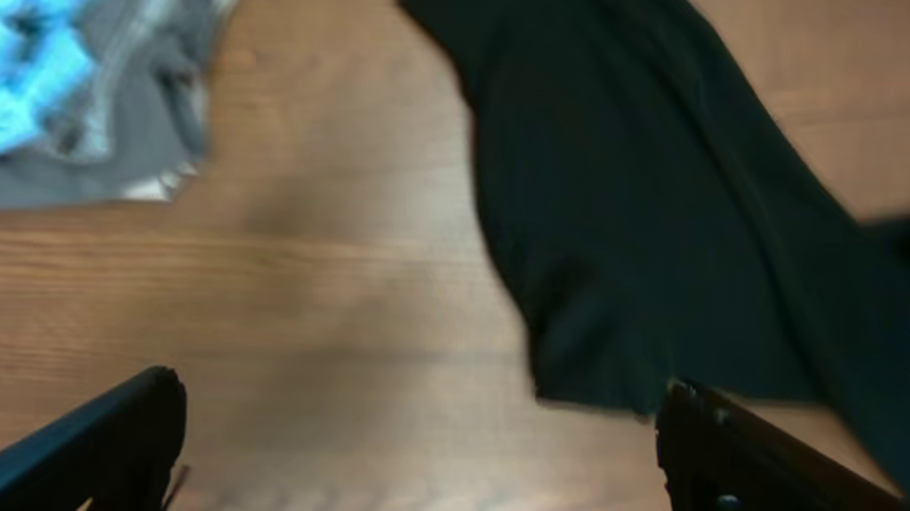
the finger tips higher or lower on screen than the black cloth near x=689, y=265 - lower
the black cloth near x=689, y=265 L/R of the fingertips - right
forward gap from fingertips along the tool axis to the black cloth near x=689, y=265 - 25.3 centimeters
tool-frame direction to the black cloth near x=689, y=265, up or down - down
